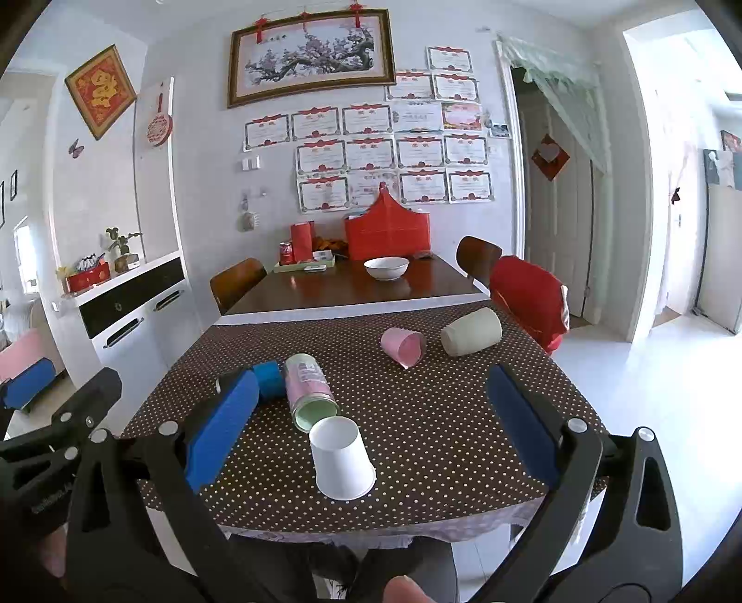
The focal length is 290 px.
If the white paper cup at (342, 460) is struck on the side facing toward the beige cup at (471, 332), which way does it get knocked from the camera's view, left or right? Left.
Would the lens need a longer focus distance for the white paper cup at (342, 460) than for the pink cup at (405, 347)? No.
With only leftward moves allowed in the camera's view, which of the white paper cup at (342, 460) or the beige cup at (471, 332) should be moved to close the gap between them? The beige cup.
